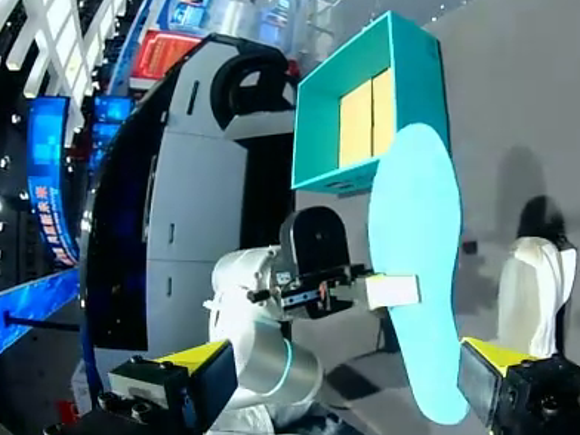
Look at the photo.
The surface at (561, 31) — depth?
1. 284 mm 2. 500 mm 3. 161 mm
1. 284 mm
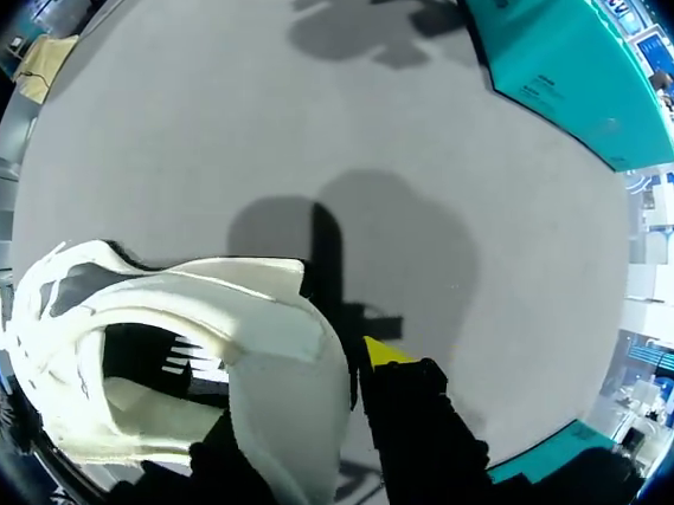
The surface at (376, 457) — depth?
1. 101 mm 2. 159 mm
2. 159 mm
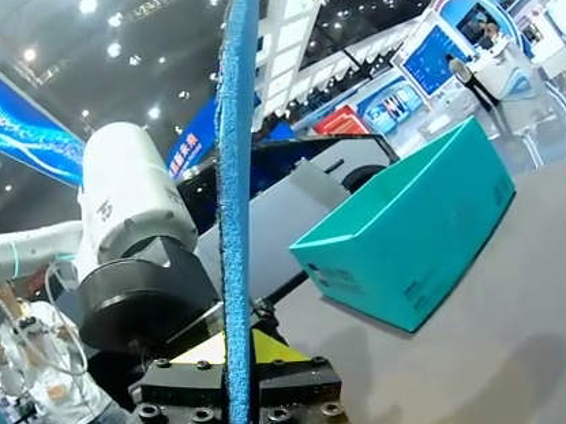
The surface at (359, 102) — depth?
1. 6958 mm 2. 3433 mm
1. 6958 mm
